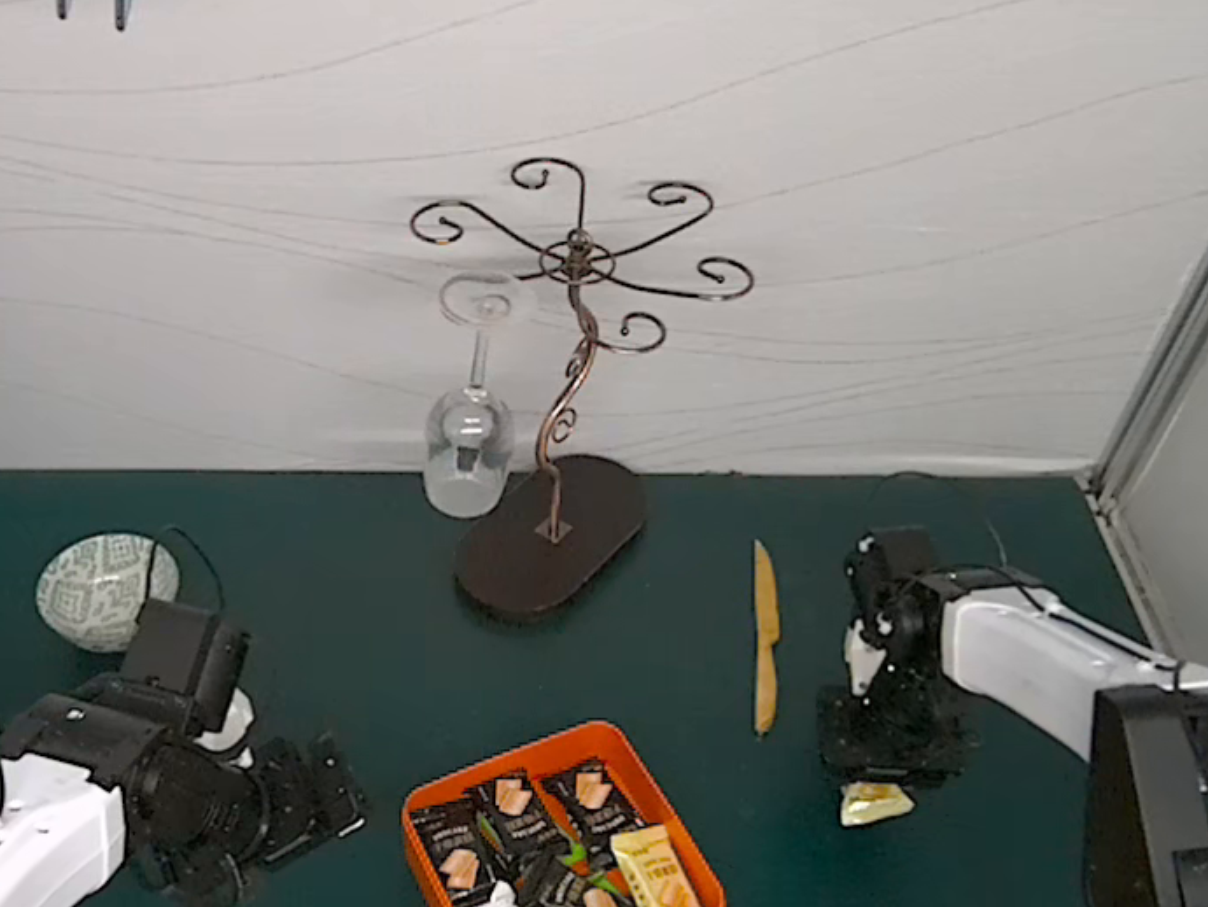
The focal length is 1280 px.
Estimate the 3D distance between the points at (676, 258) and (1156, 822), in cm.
54.4
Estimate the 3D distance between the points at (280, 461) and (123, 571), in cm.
19.9
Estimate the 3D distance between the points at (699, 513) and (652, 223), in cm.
34.1
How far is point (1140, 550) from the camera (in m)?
1.245
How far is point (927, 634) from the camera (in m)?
0.782
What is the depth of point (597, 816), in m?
0.971
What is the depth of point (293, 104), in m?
0.980
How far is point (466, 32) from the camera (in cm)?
94.1
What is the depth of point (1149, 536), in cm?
124.3
